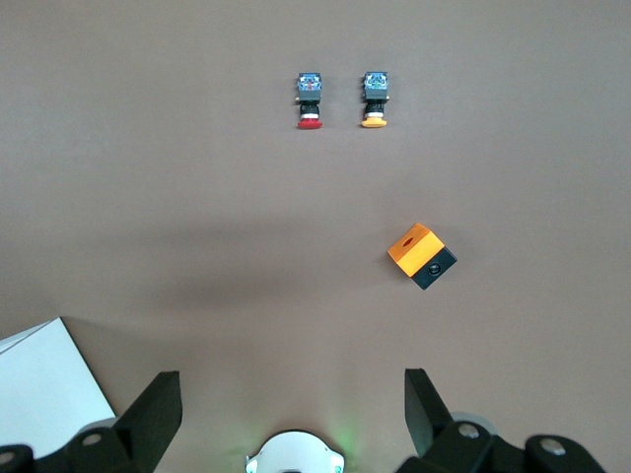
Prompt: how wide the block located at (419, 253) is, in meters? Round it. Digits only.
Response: 0.09

